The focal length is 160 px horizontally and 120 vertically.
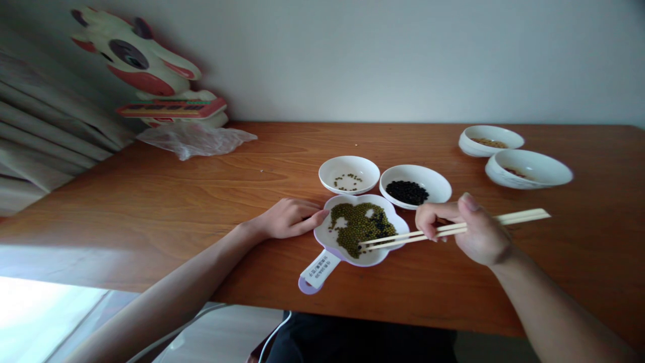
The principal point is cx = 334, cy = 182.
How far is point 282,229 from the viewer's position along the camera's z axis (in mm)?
238

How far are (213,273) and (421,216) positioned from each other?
28.6 cm

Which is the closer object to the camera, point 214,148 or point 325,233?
point 325,233

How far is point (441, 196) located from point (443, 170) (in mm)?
149

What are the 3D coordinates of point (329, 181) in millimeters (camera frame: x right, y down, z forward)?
(-11, -2, 334)

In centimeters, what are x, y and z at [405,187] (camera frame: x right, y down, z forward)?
(14.4, 1.3, 32.1)

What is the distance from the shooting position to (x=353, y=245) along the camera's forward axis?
25.4 cm

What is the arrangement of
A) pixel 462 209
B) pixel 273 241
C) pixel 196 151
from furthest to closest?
pixel 196 151, pixel 273 241, pixel 462 209

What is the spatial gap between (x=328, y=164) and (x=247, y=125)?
450mm

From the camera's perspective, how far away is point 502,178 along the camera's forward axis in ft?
0.98

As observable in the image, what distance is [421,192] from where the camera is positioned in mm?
310

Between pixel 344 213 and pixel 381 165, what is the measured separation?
190 mm

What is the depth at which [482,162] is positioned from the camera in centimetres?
38.8

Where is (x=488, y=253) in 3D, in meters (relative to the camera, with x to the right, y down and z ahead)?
(0.142, 0.087, 0.144)

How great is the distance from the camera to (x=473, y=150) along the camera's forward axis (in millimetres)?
369

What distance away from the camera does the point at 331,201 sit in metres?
0.28

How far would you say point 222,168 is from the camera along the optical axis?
15.80 inches

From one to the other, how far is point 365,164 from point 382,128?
26.5cm

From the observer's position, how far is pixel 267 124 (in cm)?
56.5

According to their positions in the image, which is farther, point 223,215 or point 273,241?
point 223,215

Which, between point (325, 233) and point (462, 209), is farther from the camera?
point (325, 233)

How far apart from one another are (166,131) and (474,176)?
30.91 inches

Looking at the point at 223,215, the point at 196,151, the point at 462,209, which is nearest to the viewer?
the point at 462,209
